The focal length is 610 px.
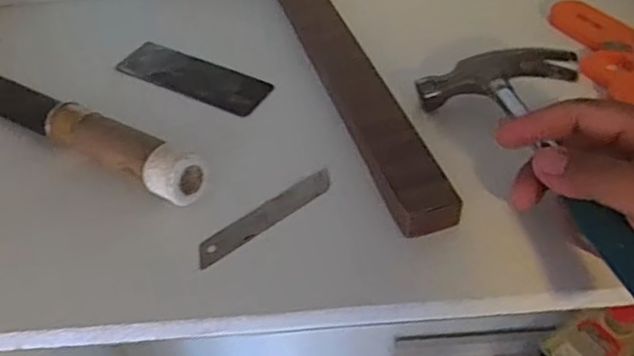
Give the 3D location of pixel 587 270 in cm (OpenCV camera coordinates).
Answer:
(14.7, 4.9, 34.7)

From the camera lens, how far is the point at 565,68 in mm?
406

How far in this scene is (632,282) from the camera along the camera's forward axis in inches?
11.35

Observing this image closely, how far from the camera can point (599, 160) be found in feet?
1.02

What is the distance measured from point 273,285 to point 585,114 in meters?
0.26

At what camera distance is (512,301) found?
34.7cm

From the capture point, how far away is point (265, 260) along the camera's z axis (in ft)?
1.57

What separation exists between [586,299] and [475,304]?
58 millimetres

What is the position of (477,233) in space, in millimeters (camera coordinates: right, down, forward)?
(100, 33, 393)

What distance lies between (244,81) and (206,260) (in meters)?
0.16

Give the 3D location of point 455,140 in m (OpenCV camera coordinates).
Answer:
(0.094, -0.026, 0.422)

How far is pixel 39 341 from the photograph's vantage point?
0.34m

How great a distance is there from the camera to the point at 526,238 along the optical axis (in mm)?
363

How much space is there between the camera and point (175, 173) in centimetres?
35.7

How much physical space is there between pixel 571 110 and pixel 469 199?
0.09 meters

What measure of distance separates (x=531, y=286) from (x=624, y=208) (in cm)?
8.3

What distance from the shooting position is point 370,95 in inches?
16.59
